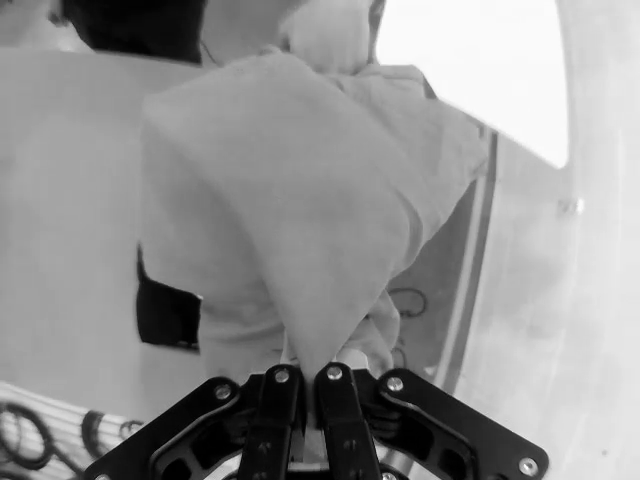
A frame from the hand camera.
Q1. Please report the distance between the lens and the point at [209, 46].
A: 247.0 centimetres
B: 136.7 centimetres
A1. B

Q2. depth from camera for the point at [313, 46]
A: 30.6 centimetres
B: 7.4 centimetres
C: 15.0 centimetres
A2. A

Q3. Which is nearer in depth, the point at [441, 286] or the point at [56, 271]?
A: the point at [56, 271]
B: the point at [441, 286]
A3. A

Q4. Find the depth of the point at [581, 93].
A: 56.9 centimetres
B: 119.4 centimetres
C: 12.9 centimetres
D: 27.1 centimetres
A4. B

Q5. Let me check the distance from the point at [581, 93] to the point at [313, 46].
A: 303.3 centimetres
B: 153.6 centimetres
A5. B

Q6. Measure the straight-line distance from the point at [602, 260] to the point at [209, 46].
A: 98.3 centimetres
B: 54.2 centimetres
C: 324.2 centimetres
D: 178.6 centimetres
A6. D

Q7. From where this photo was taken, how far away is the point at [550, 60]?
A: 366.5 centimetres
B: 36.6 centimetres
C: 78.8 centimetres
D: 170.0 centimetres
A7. C

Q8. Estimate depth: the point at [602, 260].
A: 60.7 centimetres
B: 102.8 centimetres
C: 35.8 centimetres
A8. B

